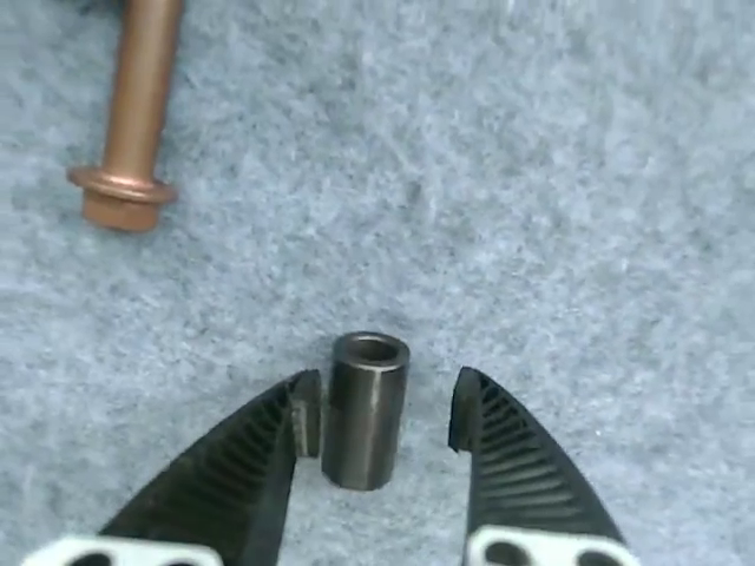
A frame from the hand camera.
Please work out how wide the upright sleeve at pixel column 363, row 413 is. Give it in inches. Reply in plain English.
A gripper closing on the upright sleeve at pixel column 363, row 413 needs an opening of about 0.6 inches.
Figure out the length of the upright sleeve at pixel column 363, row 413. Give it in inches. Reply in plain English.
The actual length of the upright sleeve at pixel column 363, row 413 is close to 1.3 inches.
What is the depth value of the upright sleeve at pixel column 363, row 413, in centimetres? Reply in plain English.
The distance from the camera to the upright sleeve at pixel column 363, row 413 is 11.0 centimetres.
